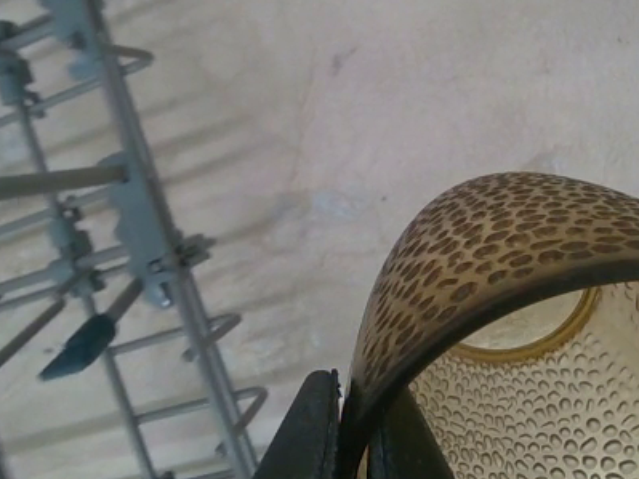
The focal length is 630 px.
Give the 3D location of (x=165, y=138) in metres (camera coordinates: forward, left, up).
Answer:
(0.268, 0.065, 0.043)

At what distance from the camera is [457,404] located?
0.137 m

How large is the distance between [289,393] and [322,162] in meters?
0.098

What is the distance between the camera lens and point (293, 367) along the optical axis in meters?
0.270

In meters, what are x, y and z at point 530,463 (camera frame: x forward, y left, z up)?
(0.127, -0.042, -0.044)

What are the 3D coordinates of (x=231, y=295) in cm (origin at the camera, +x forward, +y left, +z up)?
(27.2, 3.7, -2.3)

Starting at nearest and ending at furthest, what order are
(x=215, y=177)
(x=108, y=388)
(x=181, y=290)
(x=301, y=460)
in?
1. (x=301, y=460)
2. (x=181, y=290)
3. (x=215, y=177)
4. (x=108, y=388)

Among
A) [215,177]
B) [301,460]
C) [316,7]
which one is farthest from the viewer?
[215,177]

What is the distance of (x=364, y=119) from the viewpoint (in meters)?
0.246

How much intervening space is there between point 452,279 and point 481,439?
0.207 ft

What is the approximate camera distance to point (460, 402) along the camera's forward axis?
5.40 inches

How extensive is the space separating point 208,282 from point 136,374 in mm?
56

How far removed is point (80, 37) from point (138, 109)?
0.089 metres

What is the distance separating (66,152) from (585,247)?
0.833ft

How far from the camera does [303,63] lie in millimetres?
249

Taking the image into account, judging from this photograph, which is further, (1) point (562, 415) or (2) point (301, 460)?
(1) point (562, 415)

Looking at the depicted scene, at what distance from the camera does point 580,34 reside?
222mm

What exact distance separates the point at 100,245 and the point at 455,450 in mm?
202

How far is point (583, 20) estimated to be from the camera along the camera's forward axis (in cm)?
22.1

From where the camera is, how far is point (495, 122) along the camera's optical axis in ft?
0.770

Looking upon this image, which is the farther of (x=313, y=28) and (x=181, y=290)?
(x=313, y=28)

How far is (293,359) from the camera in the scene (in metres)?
0.270

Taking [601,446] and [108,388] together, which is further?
[108,388]
